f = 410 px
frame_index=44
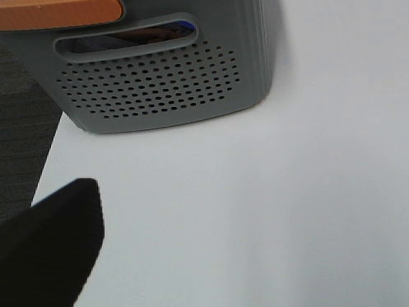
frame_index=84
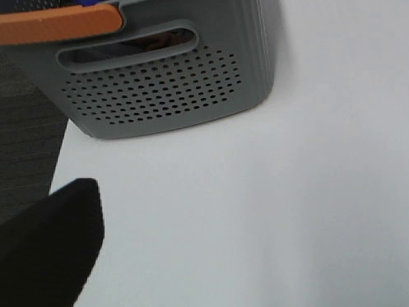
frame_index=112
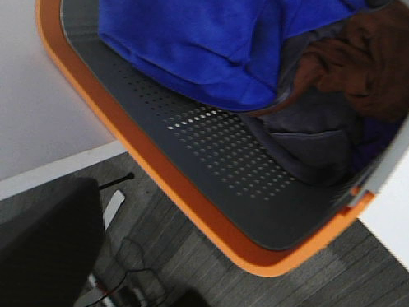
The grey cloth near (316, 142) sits 0.291 meters from the gripper's fingertips.
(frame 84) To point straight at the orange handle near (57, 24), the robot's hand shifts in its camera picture up.
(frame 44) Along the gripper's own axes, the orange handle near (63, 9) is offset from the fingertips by 0.146 meters left, 0.026 meters up and 0.212 meters forward.
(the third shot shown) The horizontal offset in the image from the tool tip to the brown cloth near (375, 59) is 0.113 meters right.
